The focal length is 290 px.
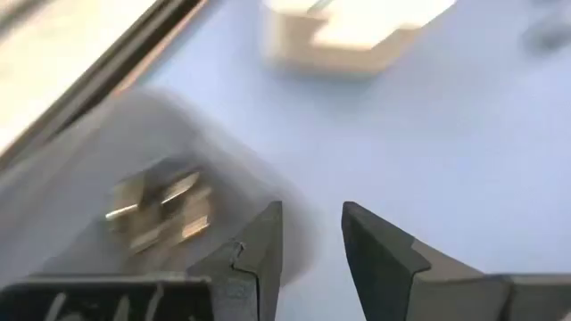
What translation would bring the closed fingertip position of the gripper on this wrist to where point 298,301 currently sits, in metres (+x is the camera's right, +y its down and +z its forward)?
(-0.002, 0.086, 0.109)

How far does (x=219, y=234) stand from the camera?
22.3 centimetres

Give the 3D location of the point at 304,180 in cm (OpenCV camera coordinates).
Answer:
(1.4, 1.5, 25.0)

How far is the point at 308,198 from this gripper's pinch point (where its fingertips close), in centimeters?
13.7

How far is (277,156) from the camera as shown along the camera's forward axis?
0.25 meters

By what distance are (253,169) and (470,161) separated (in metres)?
0.21

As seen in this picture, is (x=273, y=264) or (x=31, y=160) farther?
(x=31, y=160)

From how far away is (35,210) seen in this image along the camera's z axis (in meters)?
0.21

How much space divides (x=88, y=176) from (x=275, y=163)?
0.477ft

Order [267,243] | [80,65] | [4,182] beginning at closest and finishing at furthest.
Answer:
[267,243]
[4,182]
[80,65]

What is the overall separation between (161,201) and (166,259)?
43 millimetres

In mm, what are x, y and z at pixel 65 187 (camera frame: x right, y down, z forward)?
(-167, 18, 214)

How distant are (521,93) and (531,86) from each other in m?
0.02

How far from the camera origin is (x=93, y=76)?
9.20 inches

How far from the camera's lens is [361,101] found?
0.942 feet

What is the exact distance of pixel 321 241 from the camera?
0.24 m

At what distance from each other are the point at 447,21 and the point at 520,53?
9.9 centimetres

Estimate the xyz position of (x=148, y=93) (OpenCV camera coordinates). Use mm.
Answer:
(-121, -61, 250)

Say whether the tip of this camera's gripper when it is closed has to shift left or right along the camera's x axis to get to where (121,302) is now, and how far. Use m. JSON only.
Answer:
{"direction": "left", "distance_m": 0.031}

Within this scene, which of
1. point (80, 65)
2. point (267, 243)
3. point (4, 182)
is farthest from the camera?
point (80, 65)

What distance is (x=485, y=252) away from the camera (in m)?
0.26

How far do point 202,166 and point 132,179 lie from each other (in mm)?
53

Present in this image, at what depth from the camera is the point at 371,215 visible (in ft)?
0.30

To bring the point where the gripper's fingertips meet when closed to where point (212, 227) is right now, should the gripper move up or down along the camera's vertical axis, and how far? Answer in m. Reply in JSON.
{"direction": "down", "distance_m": 0.031}

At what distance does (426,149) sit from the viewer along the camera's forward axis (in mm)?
282

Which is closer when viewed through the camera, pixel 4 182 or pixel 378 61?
pixel 4 182

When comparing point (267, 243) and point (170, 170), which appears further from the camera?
point (170, 170)
